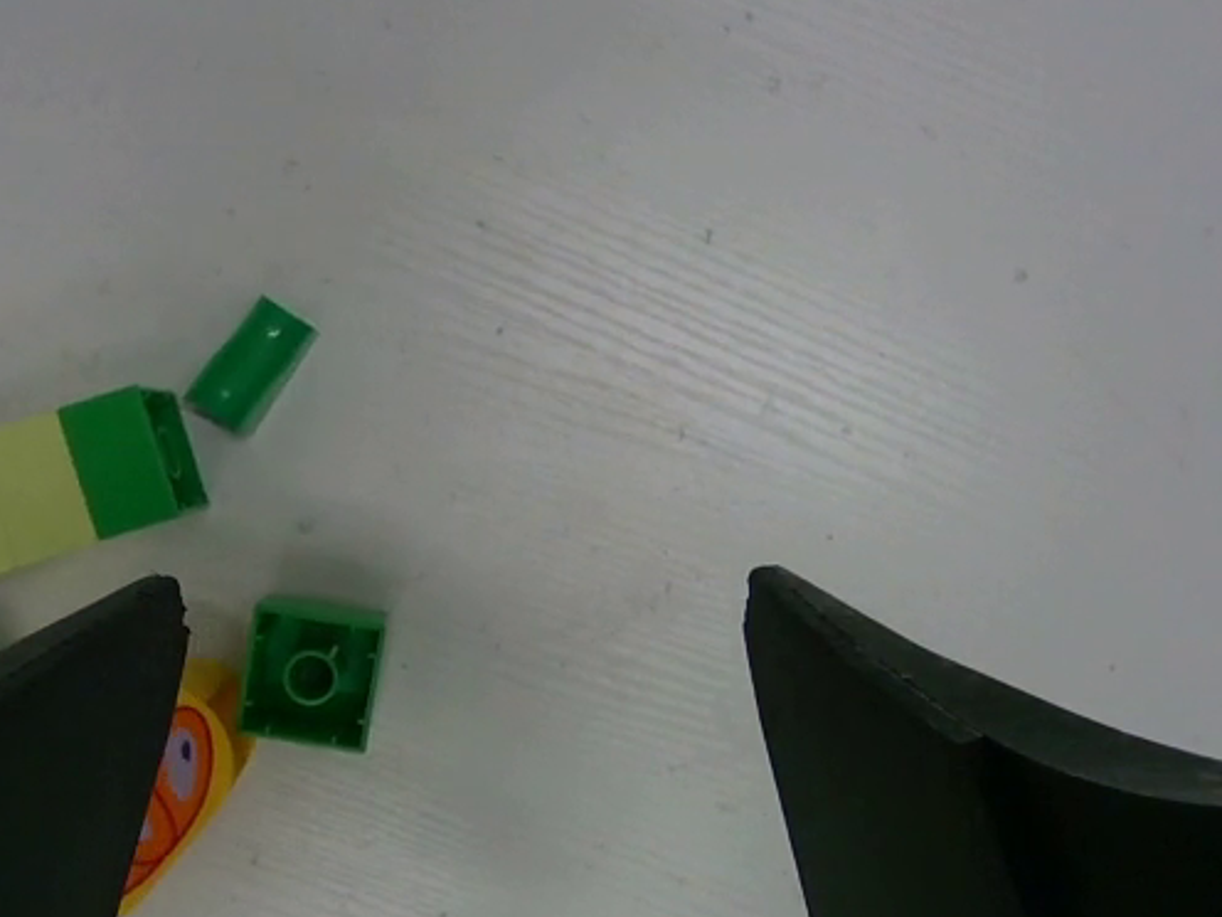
- narrower than 1 centimeter, the small dark green square brick seen at column 314, row 659?
- No.
- Give the depth of the small dark green square brick seen at column 314, row 659 relative to the camera.
- About 23.8 centimeters.
- Estimate the real-world distance between the small dark green square brick seen at column 314, row 659 and the lime-green studded plastic brick seen at column 13, row 496.
- About 7.8 centimeters apart.
